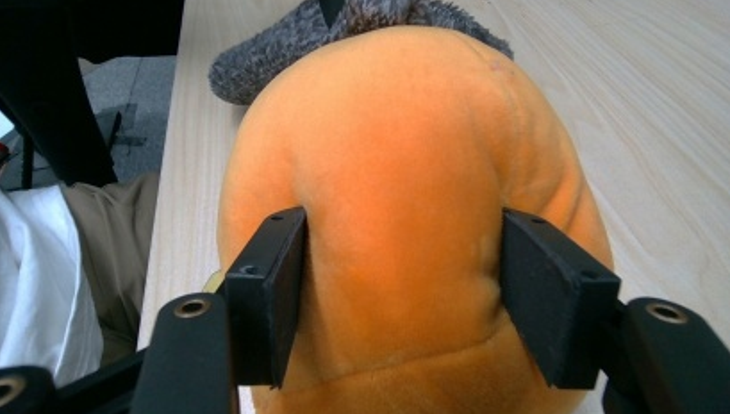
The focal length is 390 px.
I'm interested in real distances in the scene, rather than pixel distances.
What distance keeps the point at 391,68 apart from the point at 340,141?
0.072ft

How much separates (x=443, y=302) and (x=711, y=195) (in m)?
0.194

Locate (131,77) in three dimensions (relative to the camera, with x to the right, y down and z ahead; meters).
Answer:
(-0.896, -0.496, 1.476)

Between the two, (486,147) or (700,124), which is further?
(700,124)

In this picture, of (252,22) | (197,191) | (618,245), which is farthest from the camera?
(252,22)

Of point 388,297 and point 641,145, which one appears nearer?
point 388,297

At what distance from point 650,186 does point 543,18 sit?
180 mm

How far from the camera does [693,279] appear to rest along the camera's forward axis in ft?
0.551

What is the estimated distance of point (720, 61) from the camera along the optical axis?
265 millimetres

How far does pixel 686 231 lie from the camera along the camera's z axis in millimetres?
183

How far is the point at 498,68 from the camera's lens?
0.098 metres

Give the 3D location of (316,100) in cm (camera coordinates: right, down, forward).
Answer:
(-1.2, -2.6, 9.5)

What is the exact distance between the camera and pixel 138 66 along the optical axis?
152.0 centimetres

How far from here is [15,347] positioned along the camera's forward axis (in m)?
0.220

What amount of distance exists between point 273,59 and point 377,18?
6.9cm

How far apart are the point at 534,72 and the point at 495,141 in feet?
0.687

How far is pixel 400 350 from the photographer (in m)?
0.085

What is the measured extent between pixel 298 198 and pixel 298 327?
0.030m

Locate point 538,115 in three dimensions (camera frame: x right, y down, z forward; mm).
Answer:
(44, -23, 98)

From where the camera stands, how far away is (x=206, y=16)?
0.341m

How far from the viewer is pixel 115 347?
0.275m

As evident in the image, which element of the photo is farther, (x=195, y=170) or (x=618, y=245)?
(x=195, y=170)

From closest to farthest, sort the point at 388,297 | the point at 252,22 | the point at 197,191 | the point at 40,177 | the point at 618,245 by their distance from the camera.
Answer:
the point at 388,297, the point at 618,245, the point at 197,191, the point at 252,22, the point at 40,177
